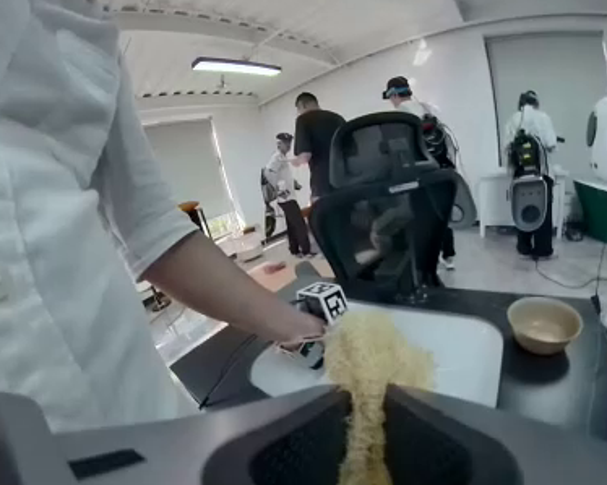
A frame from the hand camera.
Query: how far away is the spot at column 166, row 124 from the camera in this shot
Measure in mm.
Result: 3699mm or so.
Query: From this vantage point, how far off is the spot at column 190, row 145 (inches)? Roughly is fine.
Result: The spot at column 190, row 145 sits about 157in away.
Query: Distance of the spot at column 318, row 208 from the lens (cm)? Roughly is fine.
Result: The camera is 66cm from the spot at column 318, row 208.
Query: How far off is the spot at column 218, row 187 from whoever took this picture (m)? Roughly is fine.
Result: Somewhere near 4.36m.
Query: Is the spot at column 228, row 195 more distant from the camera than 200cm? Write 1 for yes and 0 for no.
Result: 1
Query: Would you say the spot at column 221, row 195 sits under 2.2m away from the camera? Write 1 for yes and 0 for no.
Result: 0
